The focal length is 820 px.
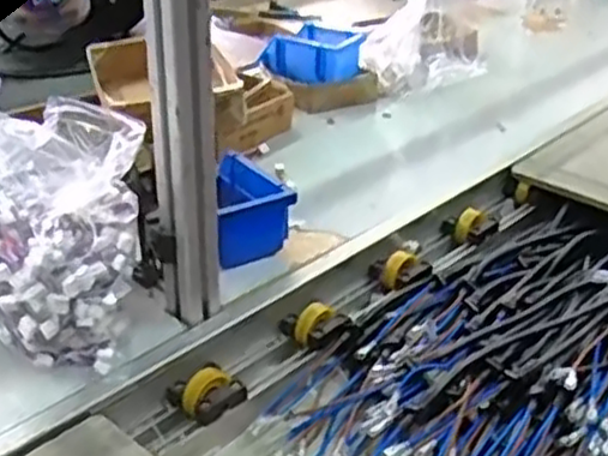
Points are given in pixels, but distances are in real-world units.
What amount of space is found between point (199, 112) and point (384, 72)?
731 mm

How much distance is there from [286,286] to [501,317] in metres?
0.227

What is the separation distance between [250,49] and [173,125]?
3.156 ft

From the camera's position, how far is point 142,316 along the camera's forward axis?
2.620 feet

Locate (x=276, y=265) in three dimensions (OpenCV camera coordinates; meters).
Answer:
(-0.029, 0.040, 0.870)

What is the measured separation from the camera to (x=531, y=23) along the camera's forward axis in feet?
5.766

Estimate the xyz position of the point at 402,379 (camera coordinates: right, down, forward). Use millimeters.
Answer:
(91, 141, 765)

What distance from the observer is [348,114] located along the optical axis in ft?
4.139

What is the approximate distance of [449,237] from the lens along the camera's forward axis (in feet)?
3.379

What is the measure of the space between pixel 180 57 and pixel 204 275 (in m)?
0.213

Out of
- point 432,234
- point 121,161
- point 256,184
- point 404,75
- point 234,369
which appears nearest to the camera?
point 121,161

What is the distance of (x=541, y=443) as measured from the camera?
2.381 ft

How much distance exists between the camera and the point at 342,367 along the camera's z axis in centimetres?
83.2

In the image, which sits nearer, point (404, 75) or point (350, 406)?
point (350, 406)

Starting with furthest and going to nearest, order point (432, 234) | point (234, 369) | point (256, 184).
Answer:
point (432, 234) → point (256, 184) → point (234, 369)

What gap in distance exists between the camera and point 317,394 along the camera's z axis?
0.798 meters

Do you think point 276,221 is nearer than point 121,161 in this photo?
No

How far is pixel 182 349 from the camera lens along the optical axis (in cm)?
75.7

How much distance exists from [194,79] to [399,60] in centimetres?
75.6

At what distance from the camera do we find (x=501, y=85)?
4.493ft

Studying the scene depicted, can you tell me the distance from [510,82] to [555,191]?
388mm

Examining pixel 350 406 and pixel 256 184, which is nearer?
pixel 350 406

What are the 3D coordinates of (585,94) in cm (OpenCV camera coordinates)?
(46.8, -22.2, 136.7)
